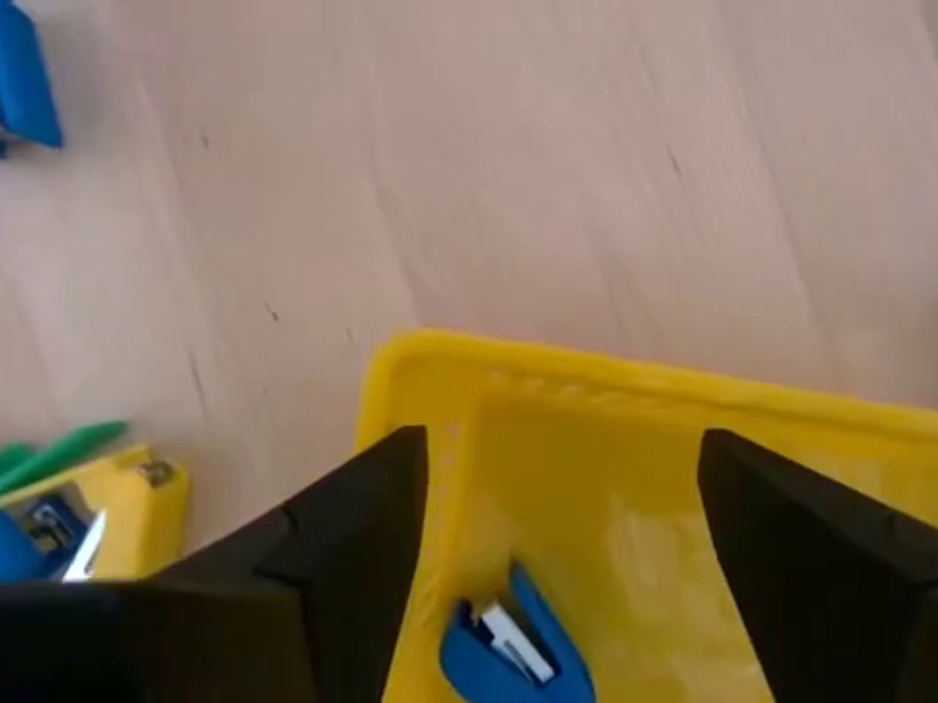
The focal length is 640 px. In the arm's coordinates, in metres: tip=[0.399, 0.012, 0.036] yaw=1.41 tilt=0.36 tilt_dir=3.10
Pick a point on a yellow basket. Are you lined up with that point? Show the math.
Yellow basket: pixel (563, 428)
Where the gripper would land: (564, 429)
Offset right in the picture ≈ 0.000 m
Offset up in the picture ≈ 0.001 m
Picture right, in the arm's axes = (cos(yaw), sin(yaw)) = (cos(1.41), sin(1.41)) = (0.160, 0.987)
Picture up, in the arm's axes = (-sin(yaw), cos(yaw)) = (-0.987, 0.160)
Move = offset right · picture right + offset up · picture up = 0.000 · (0.160, 0.987) + 0.001 · (-0.987, 0.160) = (-0.001, 0.000) m
New position = tip + move = (0.399, 0.012) + (-0.001, 0.000) = (0.398, 0.012) m
Length of the move = √((-0.001)² + 0.000²) = 0.001 m
Lined up (within 0.02 m)? 0.001 < 0.02, so yes
